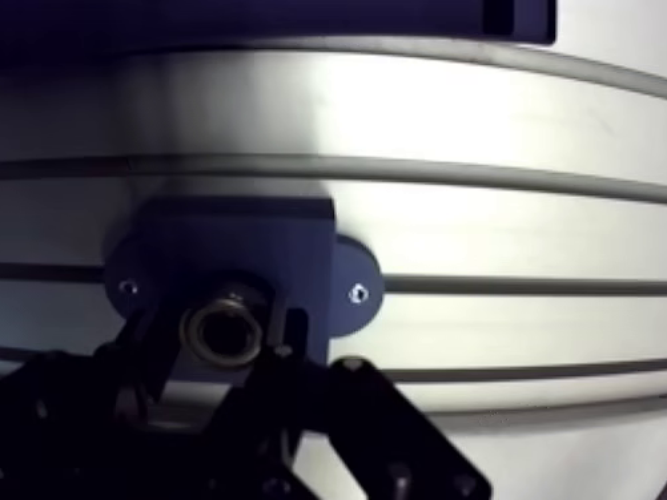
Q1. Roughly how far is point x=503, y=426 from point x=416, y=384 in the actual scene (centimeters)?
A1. Around 5.7 cm, point to point.

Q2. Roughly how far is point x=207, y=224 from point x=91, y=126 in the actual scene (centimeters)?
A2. Around 6.6 cm, point to point.

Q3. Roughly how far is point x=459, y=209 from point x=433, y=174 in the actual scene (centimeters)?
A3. Around 1.8 cm, point to point.

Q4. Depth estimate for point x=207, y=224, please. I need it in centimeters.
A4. Maybe 17.9 cm.

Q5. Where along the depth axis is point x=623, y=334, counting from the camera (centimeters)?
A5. The depth is 23.7 cm.

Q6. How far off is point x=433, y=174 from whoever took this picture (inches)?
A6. Point x=433, y=174 sits about 8.0 in away.

